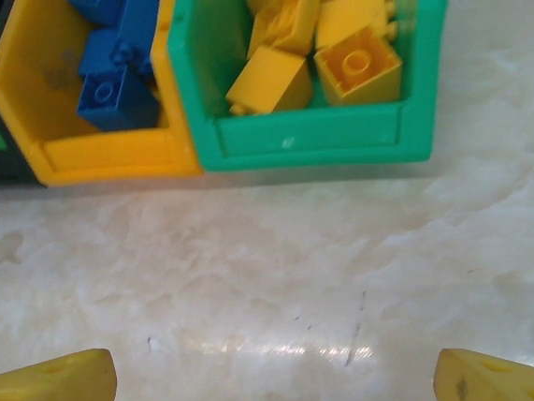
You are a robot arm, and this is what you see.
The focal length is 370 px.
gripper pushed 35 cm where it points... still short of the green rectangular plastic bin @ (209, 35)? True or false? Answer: False.
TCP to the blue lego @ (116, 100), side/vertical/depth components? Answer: For the jaws to reach the blue lego @ (116, 100), they need to travel 10.0 cm left, 4.4 cm up and 17.8 cm forward.
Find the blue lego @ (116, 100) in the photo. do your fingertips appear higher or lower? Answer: The fingertips are lower in the photo.
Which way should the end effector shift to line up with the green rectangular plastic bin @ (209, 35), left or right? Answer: The green rectangular plastic bin @ (209, 35) lies to the gripper's left.
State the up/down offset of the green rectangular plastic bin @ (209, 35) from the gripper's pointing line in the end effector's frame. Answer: Measured in the wrist cam image, the green rectangular plastic bin @ (209, 35)'s vertical distance from the end effector's aim line is 8.0 cm up.
